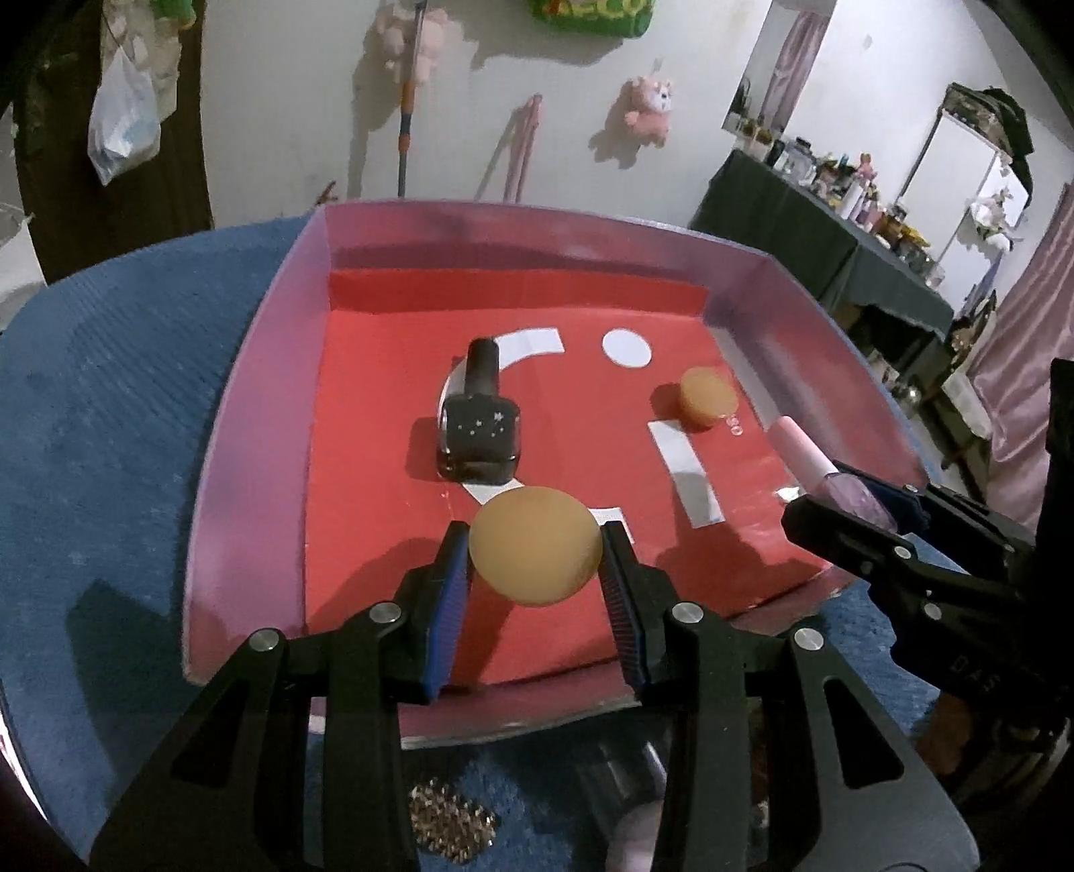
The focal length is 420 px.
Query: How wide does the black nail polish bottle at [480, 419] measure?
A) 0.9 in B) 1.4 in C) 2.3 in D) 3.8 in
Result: B) 1.4 in
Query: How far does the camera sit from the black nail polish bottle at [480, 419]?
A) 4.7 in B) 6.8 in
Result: B) 6.8 in
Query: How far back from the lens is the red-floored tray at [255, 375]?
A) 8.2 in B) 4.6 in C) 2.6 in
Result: B) 4.6 in
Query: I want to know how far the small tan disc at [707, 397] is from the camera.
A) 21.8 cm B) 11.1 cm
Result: A) 21.8 cm
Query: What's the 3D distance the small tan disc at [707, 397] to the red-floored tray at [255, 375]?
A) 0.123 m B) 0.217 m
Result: B) 0.217 m
